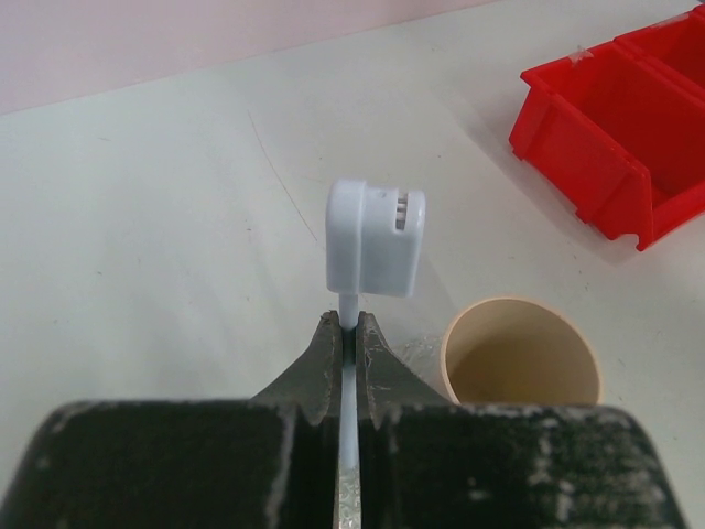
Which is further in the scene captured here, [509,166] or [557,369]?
[509,166]

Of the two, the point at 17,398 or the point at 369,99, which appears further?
the point at 369,99

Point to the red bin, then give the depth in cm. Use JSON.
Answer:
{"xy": [600, 143], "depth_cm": 34.3}

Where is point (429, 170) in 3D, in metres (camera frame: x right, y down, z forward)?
(0.072, -0.096, 0.424)

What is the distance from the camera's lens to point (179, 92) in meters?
0.47

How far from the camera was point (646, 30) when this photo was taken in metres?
0.42

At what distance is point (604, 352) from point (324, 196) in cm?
26.6

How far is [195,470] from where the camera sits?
0.104 feet

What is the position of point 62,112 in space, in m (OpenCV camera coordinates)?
(-0.309, -0.163, 0.447)

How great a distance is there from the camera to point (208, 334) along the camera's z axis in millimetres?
325

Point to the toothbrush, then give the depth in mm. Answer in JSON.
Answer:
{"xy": [372, 237], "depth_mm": 93}

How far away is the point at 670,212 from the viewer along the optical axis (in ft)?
1.16

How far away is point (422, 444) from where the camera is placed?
1.29 inches

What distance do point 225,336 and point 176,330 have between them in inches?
1.49

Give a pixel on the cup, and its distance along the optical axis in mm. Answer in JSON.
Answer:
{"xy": [520, 353], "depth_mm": 254}

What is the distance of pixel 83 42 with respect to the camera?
1.392 ft

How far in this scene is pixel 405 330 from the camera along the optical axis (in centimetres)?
33.2

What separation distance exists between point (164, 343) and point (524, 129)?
372 millimetres

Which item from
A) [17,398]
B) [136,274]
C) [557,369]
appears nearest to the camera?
[557,369]

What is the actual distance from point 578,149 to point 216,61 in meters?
0.40
